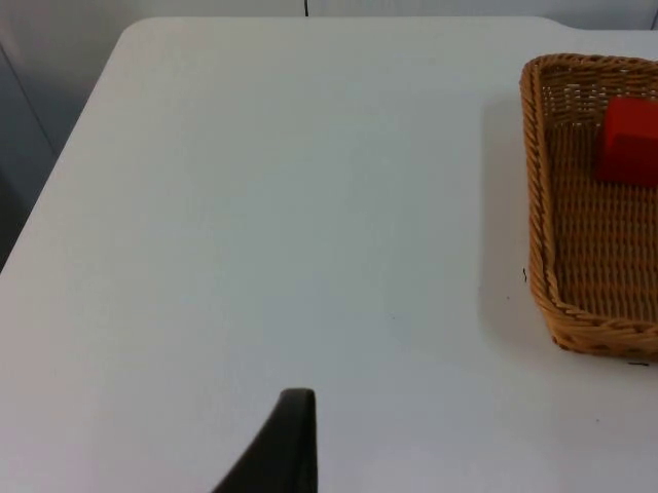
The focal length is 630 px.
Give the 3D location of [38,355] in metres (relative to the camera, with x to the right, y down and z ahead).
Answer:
(-0.213, 0.071, 0.461)

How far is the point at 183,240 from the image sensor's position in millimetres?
527

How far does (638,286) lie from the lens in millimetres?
464

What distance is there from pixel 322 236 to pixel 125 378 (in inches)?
7.41

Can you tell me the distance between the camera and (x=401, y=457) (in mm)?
403

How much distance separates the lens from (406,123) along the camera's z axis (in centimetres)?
61.5

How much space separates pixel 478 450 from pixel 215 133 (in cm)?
38.4

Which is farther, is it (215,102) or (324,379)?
(215,102)

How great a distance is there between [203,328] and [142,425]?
8.2cm

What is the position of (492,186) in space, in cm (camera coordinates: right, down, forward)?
(14.0, -6.3, 55.5)

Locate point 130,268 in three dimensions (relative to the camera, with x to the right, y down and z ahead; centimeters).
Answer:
(-16.3, 0.9, 50.9)

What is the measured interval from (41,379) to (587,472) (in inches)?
14.55

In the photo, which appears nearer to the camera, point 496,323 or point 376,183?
point 496,323

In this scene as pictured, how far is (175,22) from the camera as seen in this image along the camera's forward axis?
2.456 ft

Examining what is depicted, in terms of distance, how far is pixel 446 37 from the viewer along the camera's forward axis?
2.321 feet

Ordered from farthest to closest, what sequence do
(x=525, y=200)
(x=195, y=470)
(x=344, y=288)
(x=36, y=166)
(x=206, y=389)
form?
1. (x=36, y=166)
2. (x=525, y=200)
3. (x=344, y=288)
4. (x=206, y=389)
5. (x=195, y=470)

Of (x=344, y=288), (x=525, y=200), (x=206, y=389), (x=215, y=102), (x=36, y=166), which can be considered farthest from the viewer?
(x=36, y=166)

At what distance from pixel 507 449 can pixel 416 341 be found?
0.095 metres

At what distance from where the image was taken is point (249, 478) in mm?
117

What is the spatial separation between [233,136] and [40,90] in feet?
1.321

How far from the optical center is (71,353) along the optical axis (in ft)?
1.510

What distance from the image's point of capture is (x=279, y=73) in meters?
0.675

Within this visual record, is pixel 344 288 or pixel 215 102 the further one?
pixel 215 102
